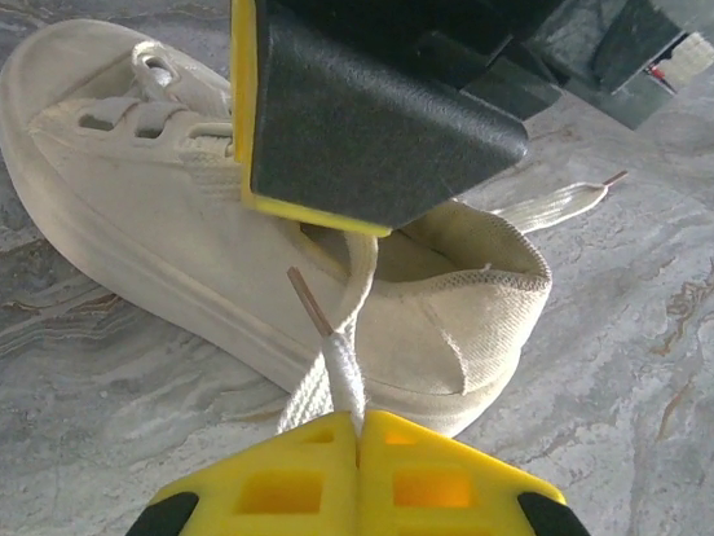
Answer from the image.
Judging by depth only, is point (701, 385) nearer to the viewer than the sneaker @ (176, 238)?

No.

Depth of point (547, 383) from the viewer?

21.9 cm.

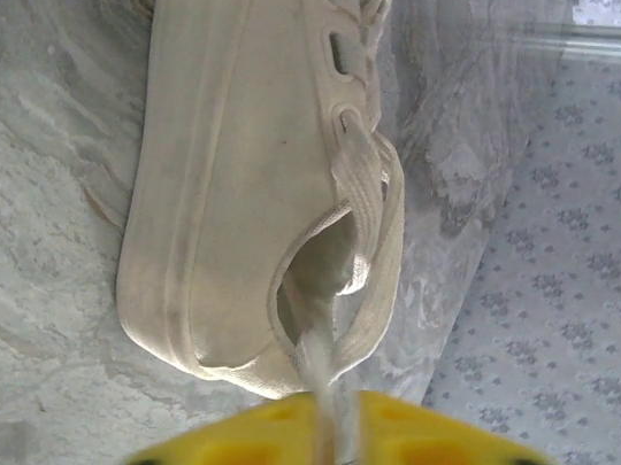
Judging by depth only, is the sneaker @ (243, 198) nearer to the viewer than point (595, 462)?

Yes.

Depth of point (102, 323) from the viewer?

20.2 cm.

